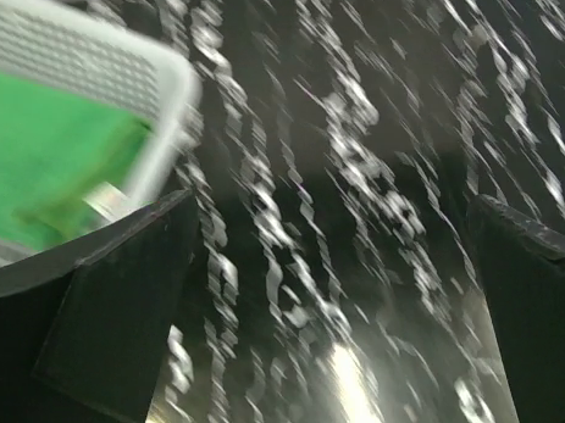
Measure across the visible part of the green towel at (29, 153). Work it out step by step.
Physical size ≈ 14.6 cm
Endpoints: (4, 239), (49, 88)
Apparent size = √((49 - 4)² + (239 - 88)²) = 158 px
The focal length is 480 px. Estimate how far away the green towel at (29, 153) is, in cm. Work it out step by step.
Distance = focal length · physical size / apparent size = 480 · 14.6 / 158 = 44.4 cm
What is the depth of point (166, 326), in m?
0.13
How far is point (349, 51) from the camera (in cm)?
56.7
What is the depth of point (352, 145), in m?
0.52
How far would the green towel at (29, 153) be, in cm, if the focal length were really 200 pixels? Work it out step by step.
Distance = focal length · physical size / apparent size = 200 · 14.6 / 158 = 18.5 cm
